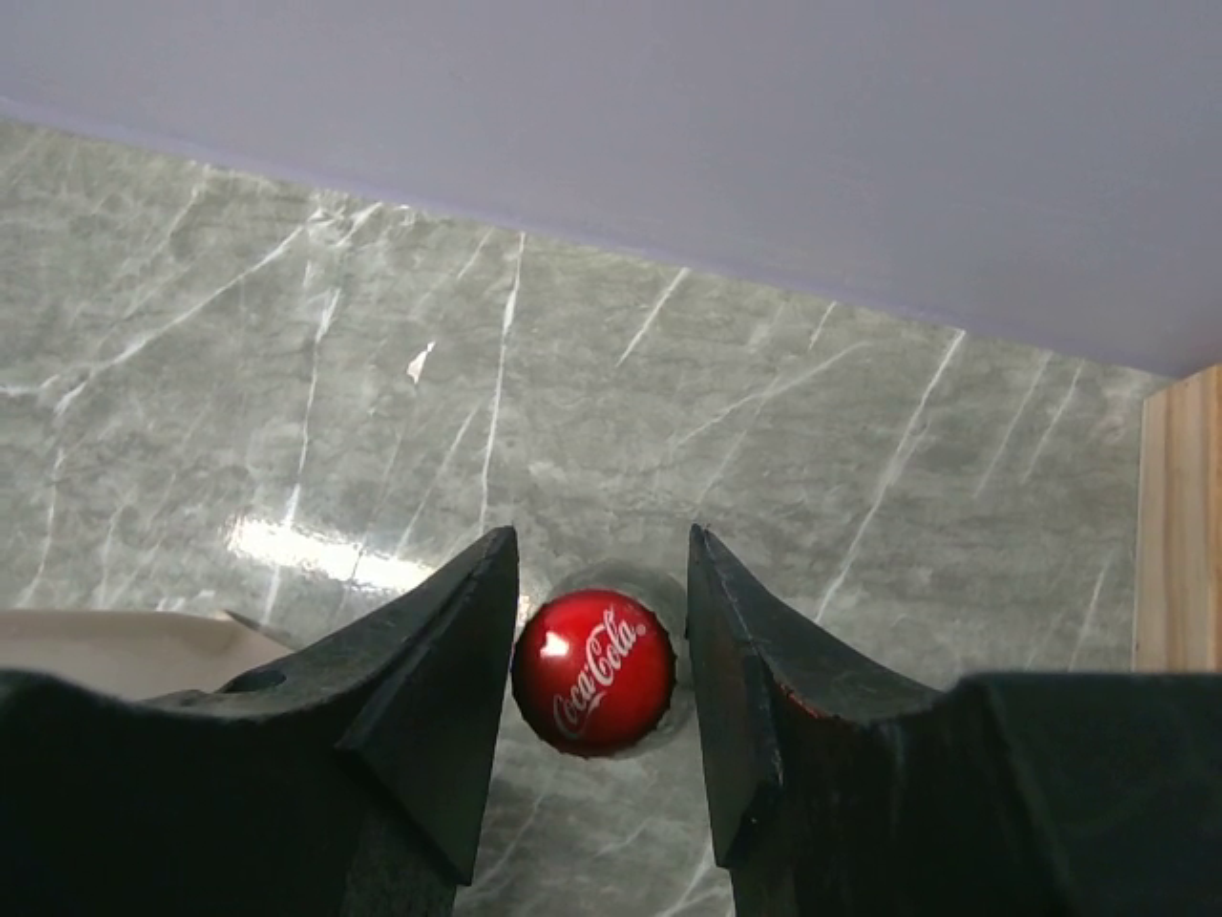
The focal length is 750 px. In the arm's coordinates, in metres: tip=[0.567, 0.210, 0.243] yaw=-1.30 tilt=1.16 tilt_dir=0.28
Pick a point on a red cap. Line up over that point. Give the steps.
Red cap: pixel (594, 673)
Where the gripper would land: (636, 623)
Gap right in the picture ≈ 0.001 m
Gap up in the picture ≈ -0.023 m
Picture right, in the arm's axes = (cos(yaw), sin(yaw)) = (cos(-1.30), sin(-1.30)) = (0.267, -0.964)
Picture up, in the arm's axes = (-sin(yaw), cos(yaw)) = (0.964, 0.267)
Move = gap right × picture right + gap up × picture up = 0.001 × (0.267, -0.964) + (-0.023) × (0.964, 0.267) = (-0.022, -0.007) m
Target = tip + move = (0.567, 0.210) + (-0.022, -0.007) = (0.545, 0.203) m
Distance to move = √((-0.022)² + (-0.007)²) = 0.023 m
Lined up to begin with (within 0.02 m)? 0.023 ≥ 0.02, so no
